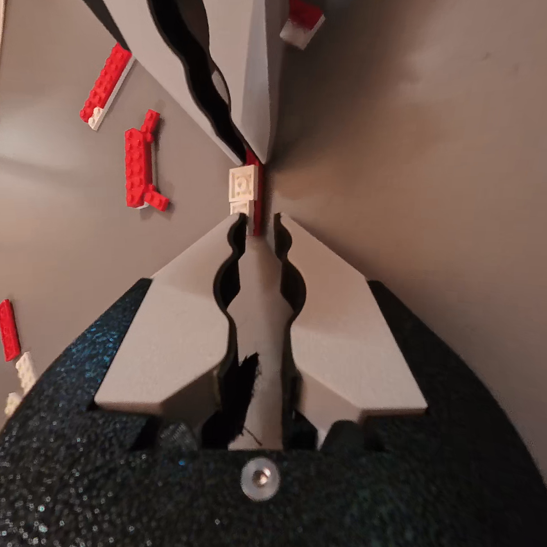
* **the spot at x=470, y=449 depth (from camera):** 6.2 centimetres
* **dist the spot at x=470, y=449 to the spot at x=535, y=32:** 13.4 centimetres
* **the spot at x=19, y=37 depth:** 28.4 centimetres
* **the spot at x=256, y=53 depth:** 10.9 centimetres
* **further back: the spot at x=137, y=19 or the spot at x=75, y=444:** the spot at x=137, y=19
